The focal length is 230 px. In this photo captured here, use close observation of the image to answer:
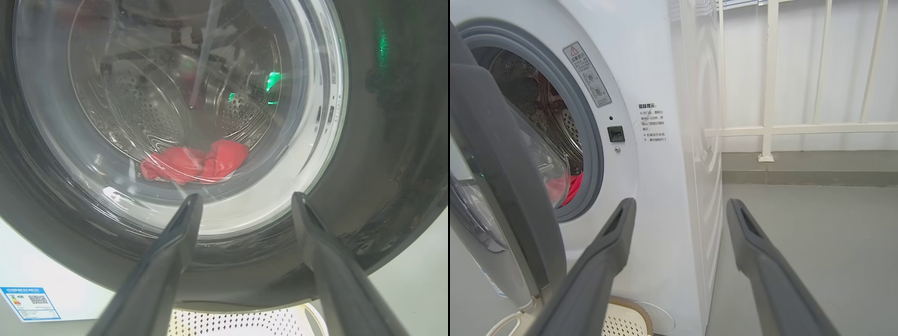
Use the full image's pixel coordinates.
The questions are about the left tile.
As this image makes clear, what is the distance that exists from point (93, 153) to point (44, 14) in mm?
160

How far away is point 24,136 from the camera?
273 millimetres

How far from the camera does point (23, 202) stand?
0.280m

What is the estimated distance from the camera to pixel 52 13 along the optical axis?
0.244 meters

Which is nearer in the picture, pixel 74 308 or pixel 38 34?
pixel 38 34

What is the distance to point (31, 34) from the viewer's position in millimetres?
246

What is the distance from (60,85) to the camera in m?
0.281

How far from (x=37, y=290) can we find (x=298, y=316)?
472 millimetres

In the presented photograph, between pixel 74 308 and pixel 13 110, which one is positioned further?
pixel 74 308

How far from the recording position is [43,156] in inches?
11.43

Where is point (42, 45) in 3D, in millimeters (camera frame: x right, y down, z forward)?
(-191, -129, 255)

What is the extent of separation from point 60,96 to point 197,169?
0.194m

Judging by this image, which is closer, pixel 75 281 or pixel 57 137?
pixel 57 137

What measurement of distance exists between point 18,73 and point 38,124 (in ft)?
0.185

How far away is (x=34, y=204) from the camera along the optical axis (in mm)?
284

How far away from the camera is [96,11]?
0.261 metres

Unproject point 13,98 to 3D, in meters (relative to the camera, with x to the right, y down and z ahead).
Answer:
(-0.225, -0.074, 0.259)

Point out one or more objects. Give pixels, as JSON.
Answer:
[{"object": "steel drum", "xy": [148, 107]}, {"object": "bright red garment", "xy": [196, 163]}]
